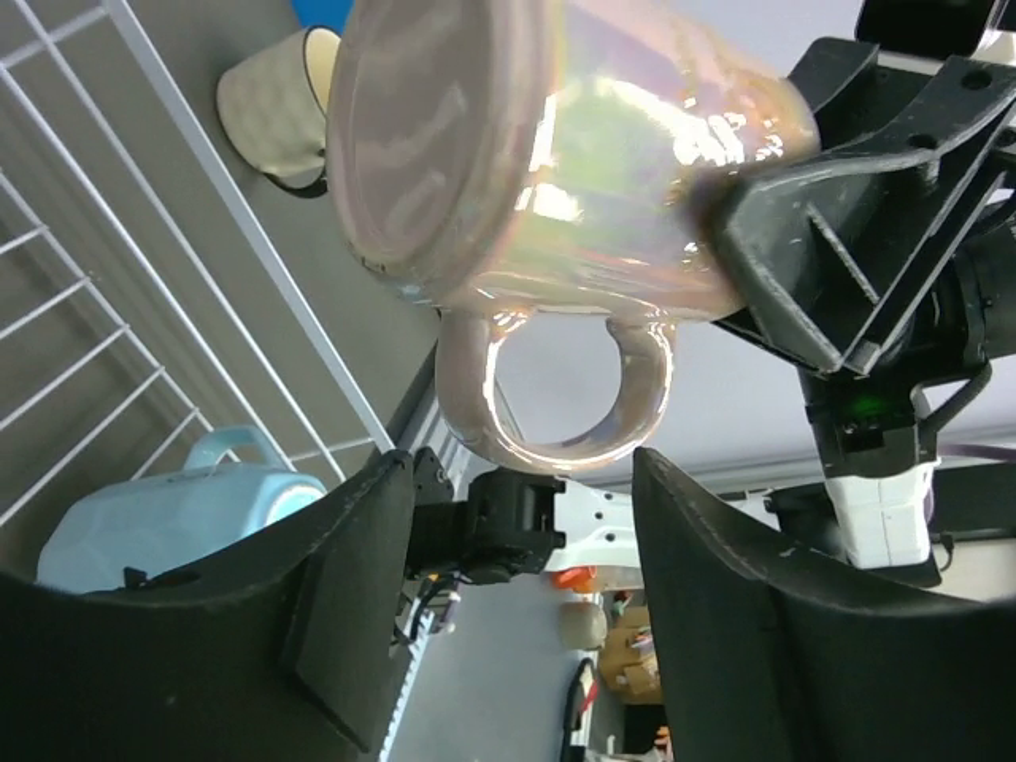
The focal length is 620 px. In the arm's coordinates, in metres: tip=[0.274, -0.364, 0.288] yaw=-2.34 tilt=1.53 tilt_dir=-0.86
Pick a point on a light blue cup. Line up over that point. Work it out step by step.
Light blue cup: pixel (153, 524)
Where the gripper would land: (499, 466)
Error right in the image ≈ 0.031 m (as if seen from straight overhead; perspective puts the point's pixel left of the landing spot)
Error up in the image ≈ 0.023 m (as if seen from straight overhead; perspective puts the point's pixel below the landing spot)
Image right, in the arm's axes = (cos(yaw), sin(yaw)) = (cos(-2.34), sin(-2.34)) = (-0.696, -0.718)
Image up, in the arm's axes = (-sin(yaw), cos(yaw)) = (0.718, -0.696)
Move = error right · image right + error up · image up = 0.031 · (-0.696, -0.718) + 0.023 · (0.718, -0.696) = (-0.005, -0.038) m
Target = tip + move = (0.274, -0.364) + (-0.005, -0.038) = (0.269, -0.402) m
Distance to move = √((-0.005)² + (-0.038)²) = 0.038 m
Lined up already (within 0.02 m)? 0.038 ≥ 0.02, so no
